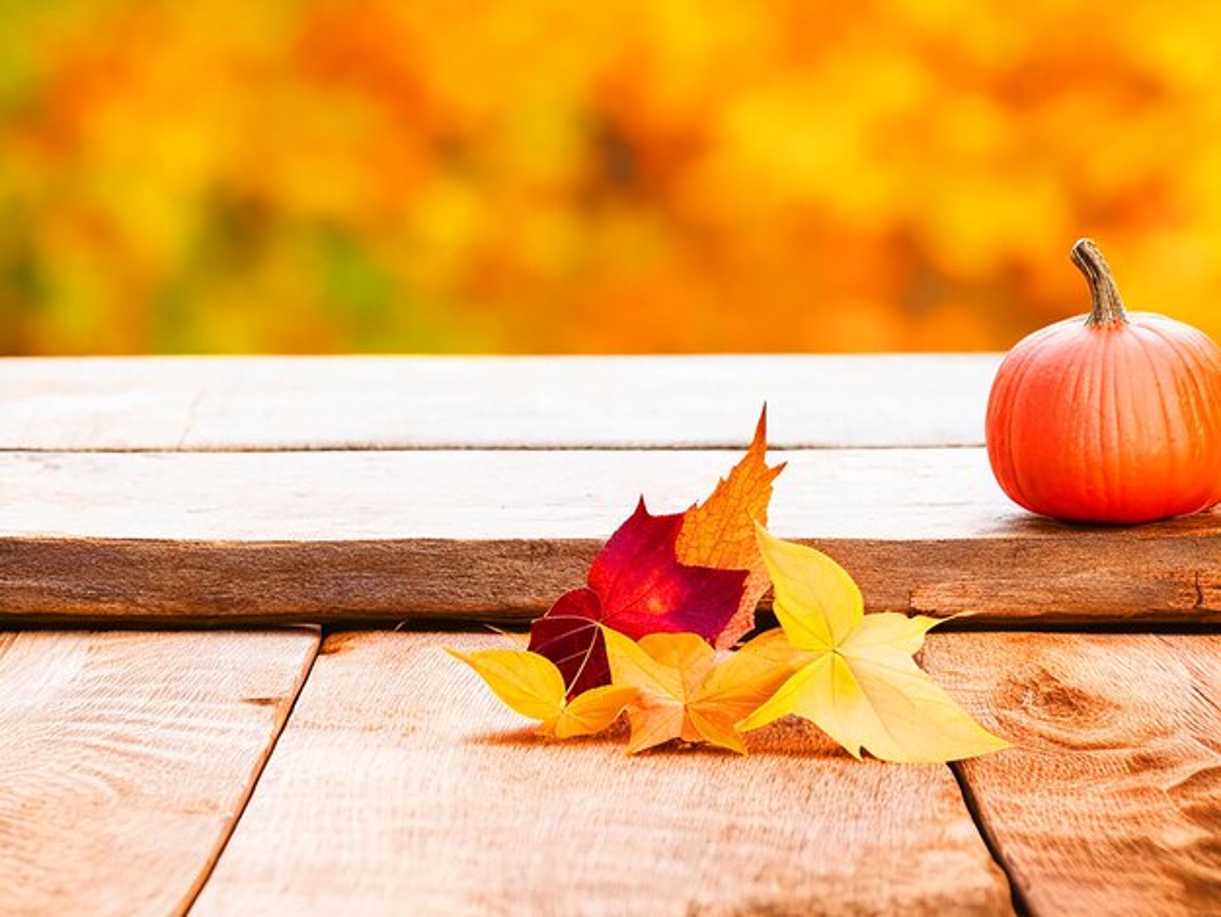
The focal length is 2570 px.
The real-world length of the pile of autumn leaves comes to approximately 8.5 in.
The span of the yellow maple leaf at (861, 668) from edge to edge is 4.4 in.
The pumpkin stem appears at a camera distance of 47.7 in.
